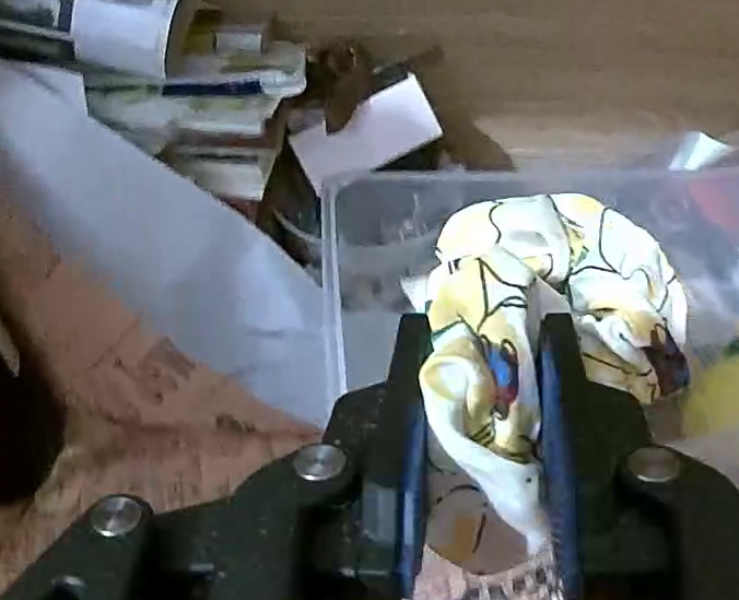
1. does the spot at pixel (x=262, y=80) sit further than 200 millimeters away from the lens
yep
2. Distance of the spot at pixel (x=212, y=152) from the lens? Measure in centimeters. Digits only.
28
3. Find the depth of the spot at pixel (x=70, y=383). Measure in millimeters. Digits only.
277
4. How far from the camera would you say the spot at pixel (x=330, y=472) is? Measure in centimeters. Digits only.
9
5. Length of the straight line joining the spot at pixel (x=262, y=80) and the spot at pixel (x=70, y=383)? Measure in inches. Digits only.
6
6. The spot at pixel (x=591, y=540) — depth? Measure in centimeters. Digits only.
7
